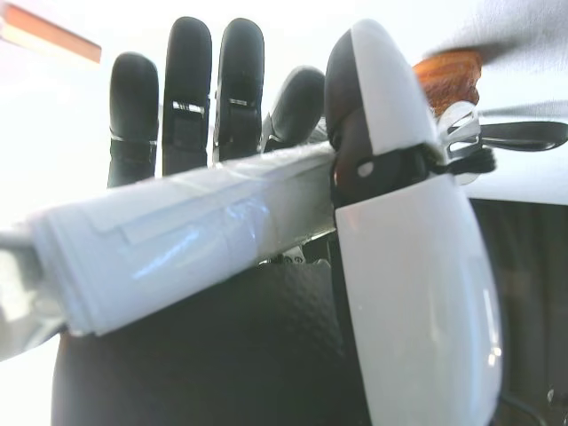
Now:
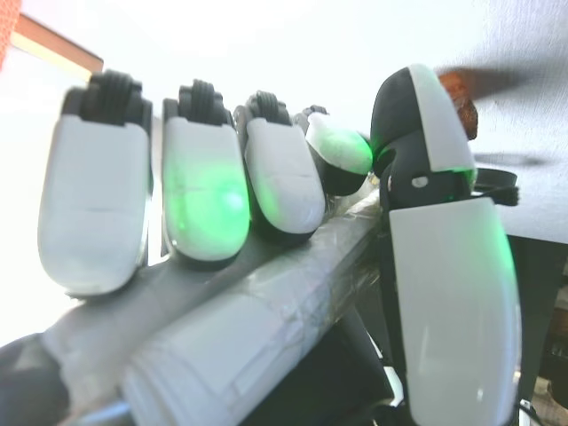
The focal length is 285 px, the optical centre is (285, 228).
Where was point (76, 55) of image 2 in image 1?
[72, 44]
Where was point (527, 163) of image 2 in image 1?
out of view
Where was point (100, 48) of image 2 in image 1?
[95, 33]
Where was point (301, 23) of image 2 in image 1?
out of view
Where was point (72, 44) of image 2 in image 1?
[67, 33]
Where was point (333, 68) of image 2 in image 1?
[341, 15]
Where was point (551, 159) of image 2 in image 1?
out of view
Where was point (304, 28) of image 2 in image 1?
out of view
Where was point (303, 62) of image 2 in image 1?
[307, 12]
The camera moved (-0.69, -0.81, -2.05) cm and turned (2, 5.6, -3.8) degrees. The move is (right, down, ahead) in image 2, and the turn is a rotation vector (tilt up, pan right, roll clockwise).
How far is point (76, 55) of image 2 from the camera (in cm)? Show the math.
In image 1: (72, 44)
Lens distortion: too large to triangulate
Depth by eye ≈ 21.8 cm
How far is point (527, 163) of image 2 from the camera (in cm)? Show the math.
In image 1: out of view, so can't triangulate
Depth by eye ≈ 23.0 cm
